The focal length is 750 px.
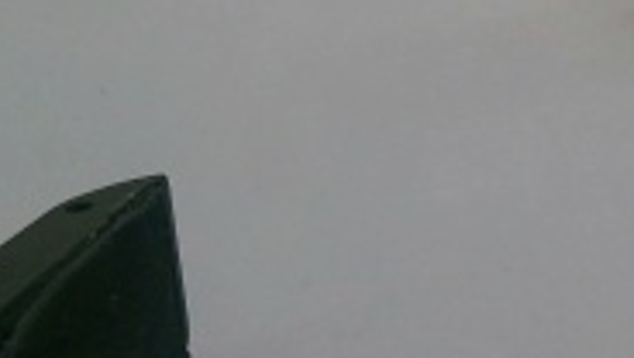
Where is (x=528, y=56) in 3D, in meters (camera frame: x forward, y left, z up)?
(0.314, -0.092, 0.053)

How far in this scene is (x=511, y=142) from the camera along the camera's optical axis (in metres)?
0.258

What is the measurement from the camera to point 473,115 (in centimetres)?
27.7

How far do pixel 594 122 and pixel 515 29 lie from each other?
9.0 centimetres

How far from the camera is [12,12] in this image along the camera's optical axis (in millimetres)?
389

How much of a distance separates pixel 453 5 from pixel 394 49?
5.9 cm

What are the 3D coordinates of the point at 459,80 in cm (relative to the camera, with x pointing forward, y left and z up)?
(30.0, -5.9, 4.0)

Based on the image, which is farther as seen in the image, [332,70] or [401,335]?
[332,70]

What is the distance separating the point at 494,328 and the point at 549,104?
12.3 centimetres

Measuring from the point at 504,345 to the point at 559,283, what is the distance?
0.028 meters

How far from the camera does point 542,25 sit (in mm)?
340

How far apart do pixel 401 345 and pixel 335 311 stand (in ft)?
0.070

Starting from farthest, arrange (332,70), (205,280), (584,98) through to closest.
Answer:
(332,70), (584,98), (205,280)

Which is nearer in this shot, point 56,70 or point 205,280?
point 205,280

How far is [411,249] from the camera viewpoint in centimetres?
21.6

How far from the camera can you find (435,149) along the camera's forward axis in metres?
0.259

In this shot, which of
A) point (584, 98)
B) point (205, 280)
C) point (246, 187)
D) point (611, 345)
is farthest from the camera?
point (584, 98)

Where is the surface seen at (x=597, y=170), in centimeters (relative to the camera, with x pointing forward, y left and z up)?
(24.0, -9.4, 0.3)

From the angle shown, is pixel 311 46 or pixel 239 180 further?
pixel 311 46

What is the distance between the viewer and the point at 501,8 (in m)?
0.358

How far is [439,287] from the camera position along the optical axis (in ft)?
0.658

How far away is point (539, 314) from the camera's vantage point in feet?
0.617

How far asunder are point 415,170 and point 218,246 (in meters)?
0.068
